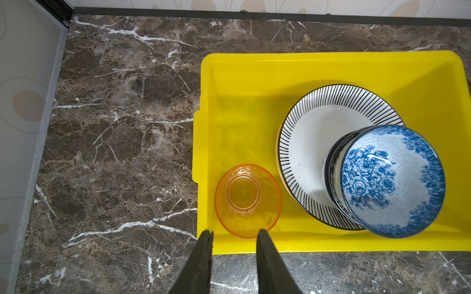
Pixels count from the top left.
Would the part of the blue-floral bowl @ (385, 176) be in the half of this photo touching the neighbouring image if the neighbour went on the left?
no
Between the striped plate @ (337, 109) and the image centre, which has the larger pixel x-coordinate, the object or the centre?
the object
